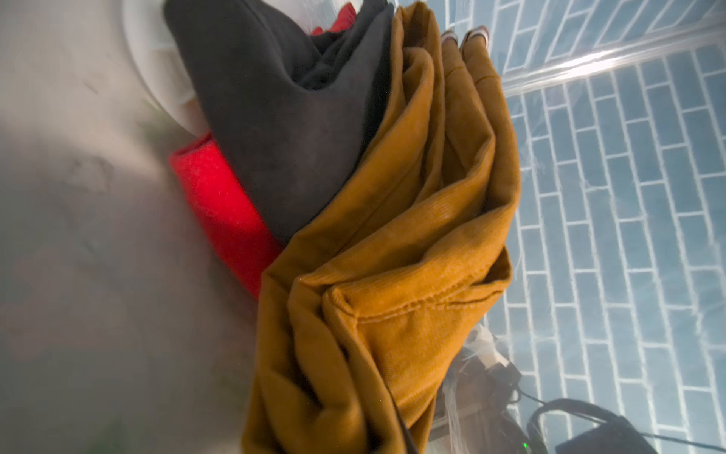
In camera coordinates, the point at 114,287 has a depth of 8.2 centimeters.
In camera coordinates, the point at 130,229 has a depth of 8.7 centimeters.
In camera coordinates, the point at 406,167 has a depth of 12.2 centimeters.
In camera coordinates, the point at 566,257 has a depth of 52.4 centimeters.
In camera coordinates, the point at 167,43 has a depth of 10.2 centimeters.
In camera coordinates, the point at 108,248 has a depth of 8.1 centimeters.
